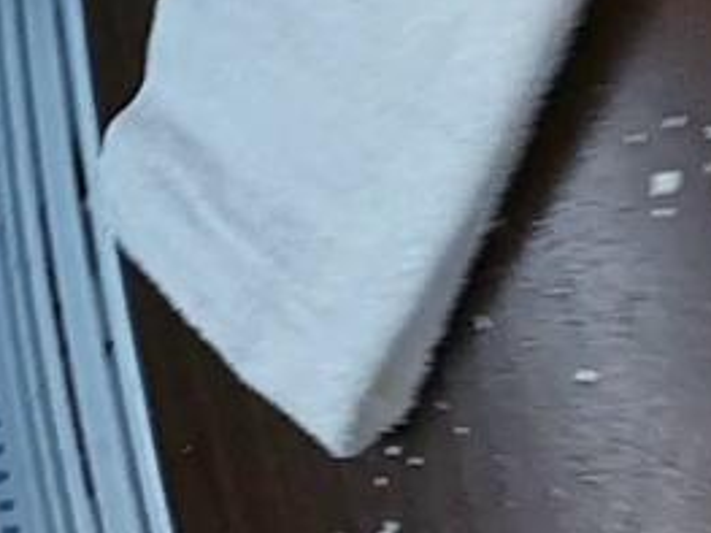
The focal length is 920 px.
Weighing the point at x=4, y=50 against the point at x=212, y=415 for camera distance, the nearer is the point at x=212, y=415.
The estimated depth of the point at x=36, y=185 from the camera is 34.3 centimeters.
Between the point at x=604, y=212 and the point at x=223, y=450, the distance is 14.0 centimeters.
The range from the camera to the point at x=223, y=450 is 27.3 centimeters.
With the point at x=604, y=212 set to zero depth, the point at x=298, y=14 sits at 3.9 centimeters.
The distance from the point at x=36, y=185 to the point at x=4, y=50 is 6.8 centimeters.
The distance from the camera to the point at x=323, y=150 is 22.4 centimeters.
